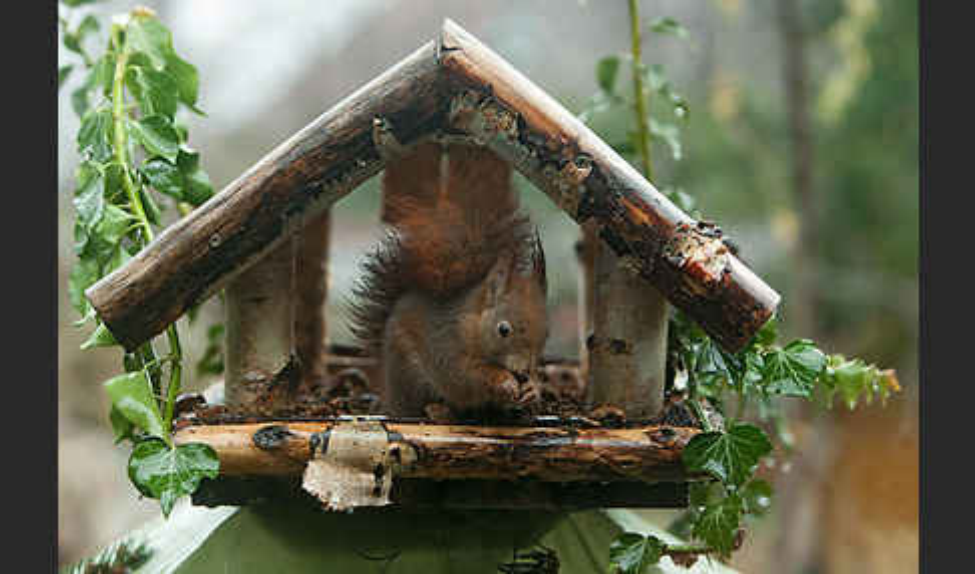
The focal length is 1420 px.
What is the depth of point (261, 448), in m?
0.981
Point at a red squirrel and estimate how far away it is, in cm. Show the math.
Location: (452, 288)
Edge pixels: (448, 145), (456, 416)
Size in pixels = √((456 − 448)² + (416 − 145)²) = 271 px
Actual size ≈ 19.8 cm
Depth = focal length × actual size ÷ size in pixels = 1420 × 19.8 ÷ 271 = 103.7 cm
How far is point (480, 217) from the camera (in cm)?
105.8
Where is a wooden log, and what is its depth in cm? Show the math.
Location: (460, 450)
Edge pixels: (175, 438), (677, 454)
Size in pixels = √((677 − 175)² + (454 − 438)²) = 502 px
Actual size ≈ 34.6 cm
Depth = focal length × actual size ÷ size in pixels = 1420 × 34.6 ÷ 502 = 97.9 cm
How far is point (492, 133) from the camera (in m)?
0.981
